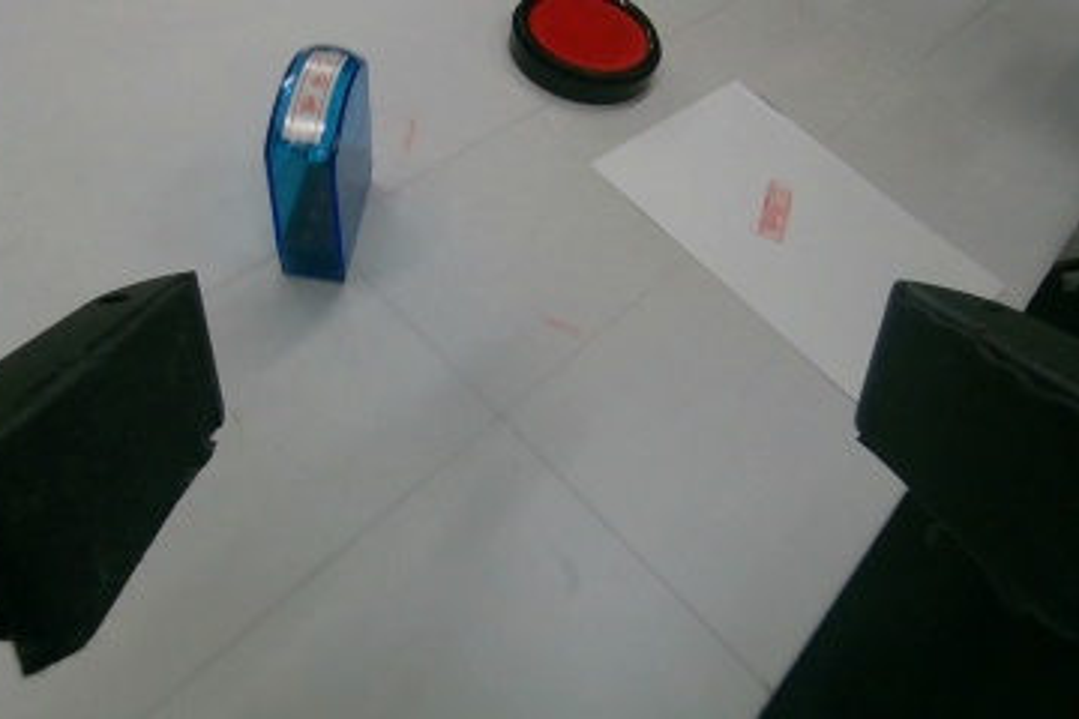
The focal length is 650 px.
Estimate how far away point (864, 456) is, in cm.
21.9
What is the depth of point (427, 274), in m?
0.23
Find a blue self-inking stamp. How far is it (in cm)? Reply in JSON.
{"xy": [316, 166], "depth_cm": 17.5}
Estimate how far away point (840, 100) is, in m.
0.32
